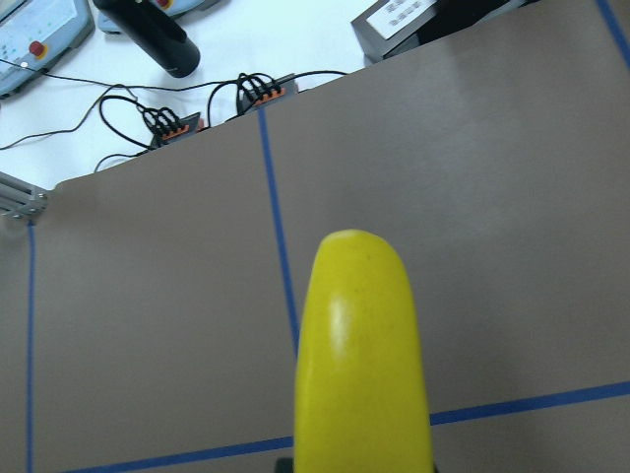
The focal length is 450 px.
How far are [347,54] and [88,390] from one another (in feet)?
1.907

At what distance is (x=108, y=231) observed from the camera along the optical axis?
24.79 inches

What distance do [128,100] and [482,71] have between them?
0.600m

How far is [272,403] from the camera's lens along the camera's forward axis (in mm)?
480

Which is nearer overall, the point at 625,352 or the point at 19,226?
the point at 625,352

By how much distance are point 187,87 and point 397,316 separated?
29.35 inches

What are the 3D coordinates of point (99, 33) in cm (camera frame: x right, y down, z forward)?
(-43.6, -40.9, 91.7)

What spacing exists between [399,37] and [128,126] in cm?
50.0

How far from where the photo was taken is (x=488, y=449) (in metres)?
0.397

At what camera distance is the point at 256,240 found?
539 millimetres

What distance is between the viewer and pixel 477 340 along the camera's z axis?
1.390 feet

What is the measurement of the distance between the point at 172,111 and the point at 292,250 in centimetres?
35.1

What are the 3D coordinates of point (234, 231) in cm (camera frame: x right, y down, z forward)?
(-9.8, -0.5, 55.4)

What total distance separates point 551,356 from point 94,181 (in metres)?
0.624

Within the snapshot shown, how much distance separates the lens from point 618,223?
1.337ft

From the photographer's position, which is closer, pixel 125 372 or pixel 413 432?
pixel 413 432

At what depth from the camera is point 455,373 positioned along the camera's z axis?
423 millimetres

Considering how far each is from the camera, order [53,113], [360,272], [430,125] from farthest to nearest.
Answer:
[53,113]
[430,125]
[360,272]

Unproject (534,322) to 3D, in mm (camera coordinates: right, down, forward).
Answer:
(198, 79, 411)

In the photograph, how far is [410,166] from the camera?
1.620ft

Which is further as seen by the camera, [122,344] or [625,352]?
[122,344]

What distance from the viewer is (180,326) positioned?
546 mm

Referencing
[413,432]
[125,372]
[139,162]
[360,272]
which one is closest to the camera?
[413,432]
